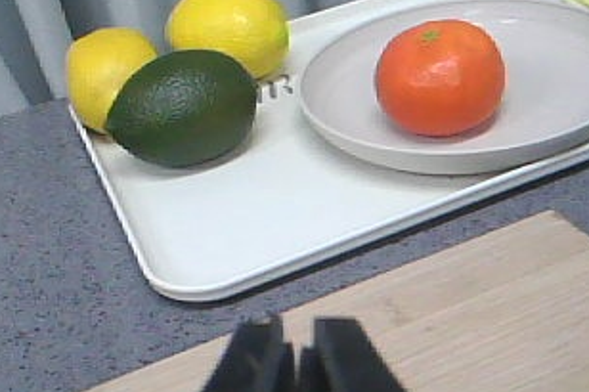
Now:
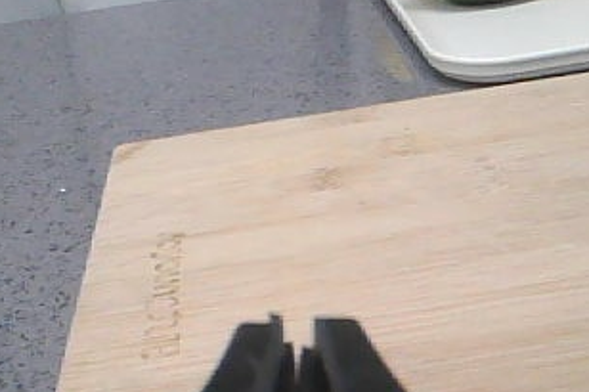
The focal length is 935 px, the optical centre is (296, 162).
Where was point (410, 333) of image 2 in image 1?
out of view
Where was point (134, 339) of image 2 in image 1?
out of view
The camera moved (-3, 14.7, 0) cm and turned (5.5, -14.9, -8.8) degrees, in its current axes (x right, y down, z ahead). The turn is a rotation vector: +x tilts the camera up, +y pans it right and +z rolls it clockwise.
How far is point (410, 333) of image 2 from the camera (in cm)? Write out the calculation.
In image 1: out of view, so can't triangulate
Depth ≈ 23.7 cm
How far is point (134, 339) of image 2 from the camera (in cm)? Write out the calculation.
In image 1: out of view, so can't triangulate
Depth ≈ 25.1 cm
